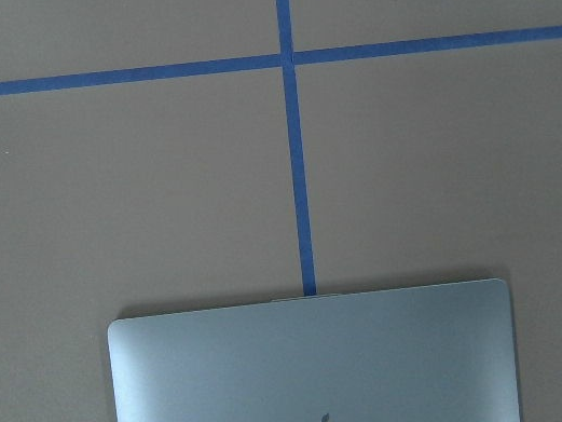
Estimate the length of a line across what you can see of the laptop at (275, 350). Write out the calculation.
Real size ≈ 30.8 cm
Edge pixels: (110, 350), (513, 350)
Size in the image = 513 − 110 = 403 px
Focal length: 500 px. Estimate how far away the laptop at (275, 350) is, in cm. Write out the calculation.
Distance from the camera = focal length × real size / size in the image = 500 × 30.8 / 403 = 38.2 cm
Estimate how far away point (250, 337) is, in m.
0.382
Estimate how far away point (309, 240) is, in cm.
38.9
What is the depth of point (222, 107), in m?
0.387
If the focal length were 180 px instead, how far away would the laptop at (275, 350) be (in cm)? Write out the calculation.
Distance from the camera = focal length × real size / size in the image = 180 × 30.8 / 403 = 13.8 cm
